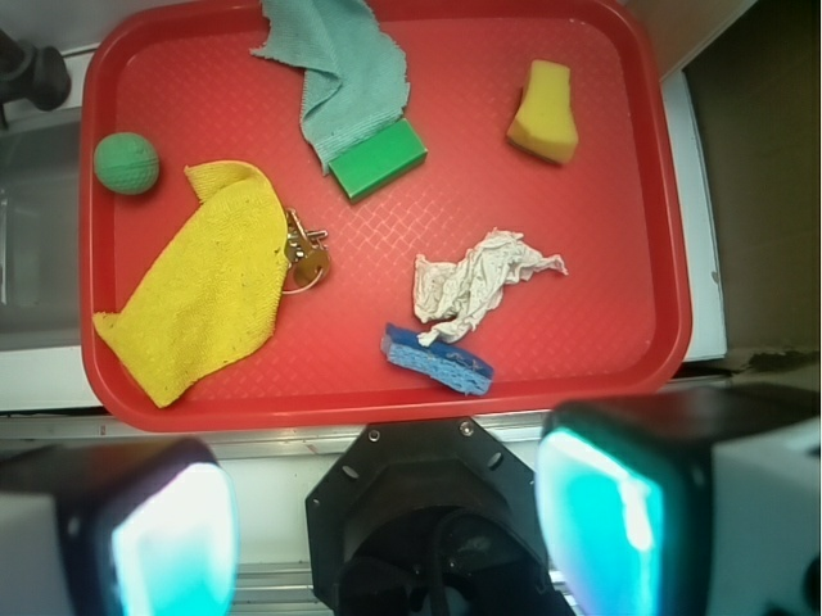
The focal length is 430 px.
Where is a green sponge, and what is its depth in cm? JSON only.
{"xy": [379, 159], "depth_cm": 29.9}
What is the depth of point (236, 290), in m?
0.292
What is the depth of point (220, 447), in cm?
30.4
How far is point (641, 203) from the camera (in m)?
0.307
